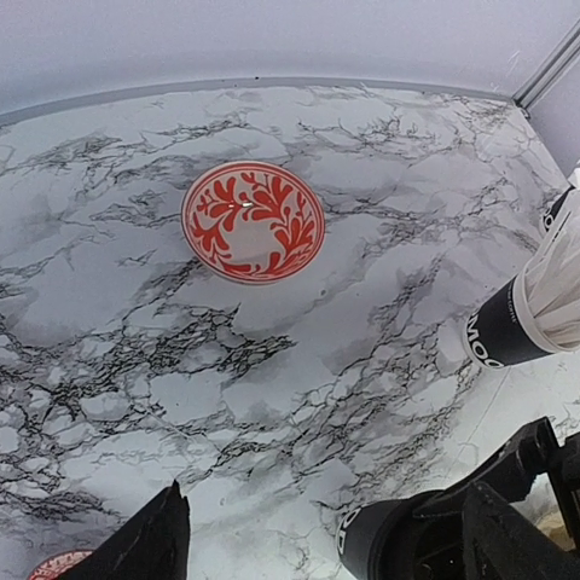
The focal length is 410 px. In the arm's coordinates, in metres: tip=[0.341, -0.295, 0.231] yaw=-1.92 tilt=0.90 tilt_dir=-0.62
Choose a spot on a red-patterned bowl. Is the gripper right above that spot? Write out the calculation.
Red-patterned bowl: pixel (254, 220)
Going straight down, the gripper lands at: (236, 482)
Error right in the image ≈ 0.002 m
Error up in the image ≈ 0.223 m
Image right, in the arm's axes = (cos(yaw), sin(yaw)) = (cos(-1.92), sin(-1.92)) = (-0.342, -0.940)
Image up, in the arm's axes = (-sin(yaw), cos(yaw)) = (0.940, -0.342)
Move = error right × image right + error up × image up = 0.002 × (-0.342, -0.940) + 0.223 × (0.940, -0.342) = (0.209, -0.078) m
Goal = tip + move = (0.341, -0.295) + (0.209, -0.078) = (0.550, -0.373) m
Distance to move = √(0.209² + (-0.078)²) = 0.223 m
Lined up (within 0.02 m)? 0.223 ≥ 0.02, so no
